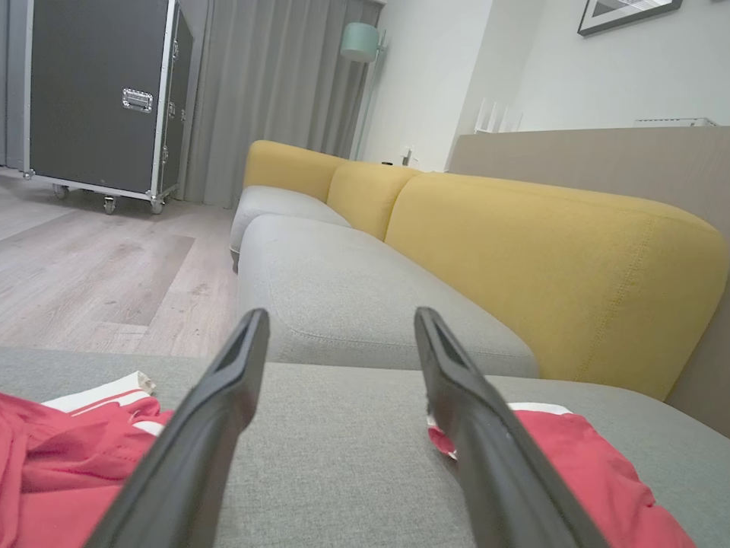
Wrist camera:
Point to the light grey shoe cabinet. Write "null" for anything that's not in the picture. null
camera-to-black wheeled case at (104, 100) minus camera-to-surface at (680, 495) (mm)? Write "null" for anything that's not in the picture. 1653
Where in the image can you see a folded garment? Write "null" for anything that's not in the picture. (582, 463)
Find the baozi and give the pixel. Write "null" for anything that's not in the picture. null
